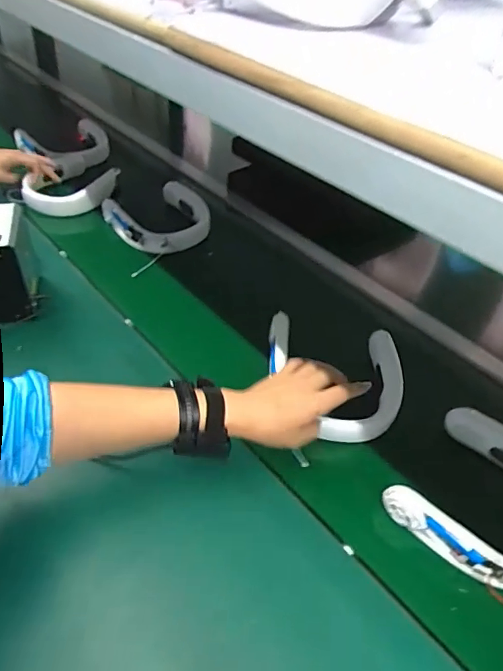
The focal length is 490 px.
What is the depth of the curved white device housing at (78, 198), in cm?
105.5
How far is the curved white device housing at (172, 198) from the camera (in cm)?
102.1
